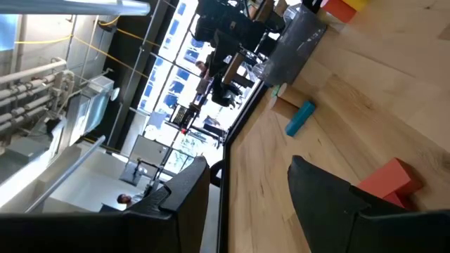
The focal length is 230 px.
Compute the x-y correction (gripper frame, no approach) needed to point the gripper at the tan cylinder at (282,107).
0.095 meters right, then 0.057 meters down
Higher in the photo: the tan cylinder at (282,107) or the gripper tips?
the tan cylinder at (282,107)
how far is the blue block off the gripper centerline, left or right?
0.122 meters right
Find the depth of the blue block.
0.386 meters
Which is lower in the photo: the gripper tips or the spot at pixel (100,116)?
the gripper tips
